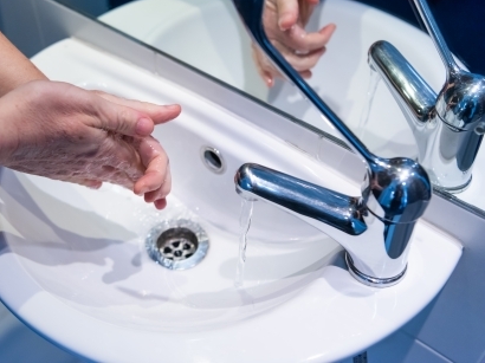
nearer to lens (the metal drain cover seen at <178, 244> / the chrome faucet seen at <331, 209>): the chrome faucet
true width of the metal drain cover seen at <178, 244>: 0.064 metres
